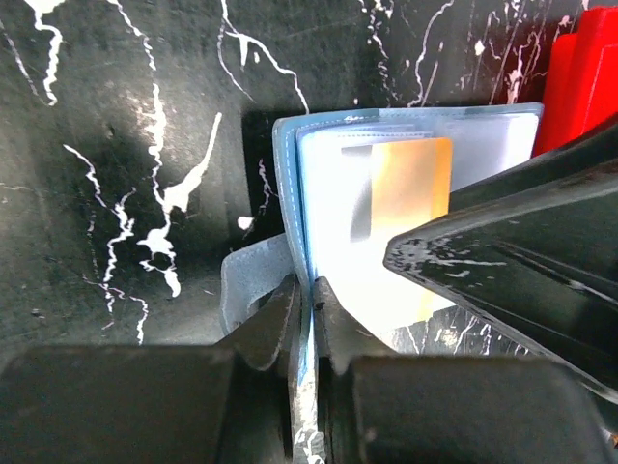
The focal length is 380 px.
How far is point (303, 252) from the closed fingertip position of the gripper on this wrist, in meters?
0.017

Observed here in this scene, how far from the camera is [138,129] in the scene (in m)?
0.109

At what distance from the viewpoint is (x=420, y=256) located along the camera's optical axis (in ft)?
0.422

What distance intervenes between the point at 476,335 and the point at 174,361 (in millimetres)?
279

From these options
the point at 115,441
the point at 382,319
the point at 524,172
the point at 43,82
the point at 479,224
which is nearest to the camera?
the point at 115,441

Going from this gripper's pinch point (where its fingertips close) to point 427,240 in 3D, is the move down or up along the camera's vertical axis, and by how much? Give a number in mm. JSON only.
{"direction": "up", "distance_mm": 18}

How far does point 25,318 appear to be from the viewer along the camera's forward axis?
0.361ft

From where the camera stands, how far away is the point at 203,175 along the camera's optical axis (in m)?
0.125

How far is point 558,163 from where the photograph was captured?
13.3cm

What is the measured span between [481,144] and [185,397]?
0.186m

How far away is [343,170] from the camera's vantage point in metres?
0.137

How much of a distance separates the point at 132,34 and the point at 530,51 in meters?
0.193

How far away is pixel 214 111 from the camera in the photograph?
0.120 m

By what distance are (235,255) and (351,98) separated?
7.5 cm

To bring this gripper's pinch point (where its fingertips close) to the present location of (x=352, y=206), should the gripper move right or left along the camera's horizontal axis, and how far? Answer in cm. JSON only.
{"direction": "right", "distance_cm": 1.8}

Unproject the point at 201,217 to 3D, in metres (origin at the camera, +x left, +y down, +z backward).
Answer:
(0.037, -0.006, -0.129)

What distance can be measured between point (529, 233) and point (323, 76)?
0.086 meters

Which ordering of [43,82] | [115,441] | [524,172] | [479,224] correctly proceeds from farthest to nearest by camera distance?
[524,172], [479,224], [43,82], [115,441]

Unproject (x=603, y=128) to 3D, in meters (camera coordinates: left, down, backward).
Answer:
(-0.100, -0.037, -0.128)

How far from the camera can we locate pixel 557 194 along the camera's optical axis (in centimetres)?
10.2

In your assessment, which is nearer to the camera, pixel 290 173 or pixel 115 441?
pixel 115 441

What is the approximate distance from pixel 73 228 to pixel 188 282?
0.041 metres

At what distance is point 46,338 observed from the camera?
115 millimetres

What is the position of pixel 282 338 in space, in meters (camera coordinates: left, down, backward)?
(0.006, 0.024, -0.086)

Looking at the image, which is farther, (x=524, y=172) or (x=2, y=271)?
(x=524, y=172)

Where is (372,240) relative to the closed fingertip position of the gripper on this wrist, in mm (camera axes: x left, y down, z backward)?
(-27, -17, -4)

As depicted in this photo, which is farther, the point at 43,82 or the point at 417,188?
the point at 417,188
